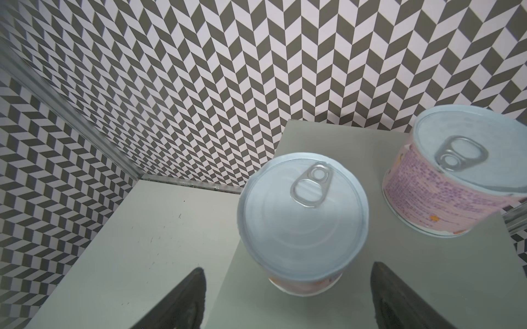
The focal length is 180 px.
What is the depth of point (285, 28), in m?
0.275
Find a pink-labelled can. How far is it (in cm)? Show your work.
Position in the image: (427, 196)
Edge pixels: (454, 105), (454, 236)
Apparent size = 236 - 105 = 131 px
Actual size ≈ 9.2 cm
Distance from the camera = focal length × actual size / apparent size = 180 × 9.2 / 131 = 12.6 cm
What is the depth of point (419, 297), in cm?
6.4
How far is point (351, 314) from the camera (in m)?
0.120
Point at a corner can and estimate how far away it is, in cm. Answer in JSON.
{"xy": [303, 222], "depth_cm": 10.3}
